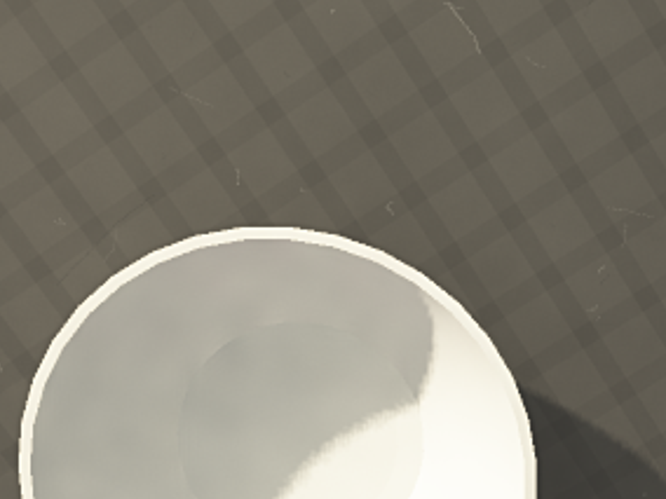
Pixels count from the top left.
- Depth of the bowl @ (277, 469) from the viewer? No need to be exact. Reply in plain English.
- Looks like 296 millimetres.
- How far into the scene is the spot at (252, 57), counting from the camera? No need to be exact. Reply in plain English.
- Looks like 285 millimetres.
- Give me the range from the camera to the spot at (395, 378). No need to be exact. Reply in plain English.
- It's 287 millimetres away.
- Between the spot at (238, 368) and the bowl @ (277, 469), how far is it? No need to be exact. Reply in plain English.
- About 33 millimetres.
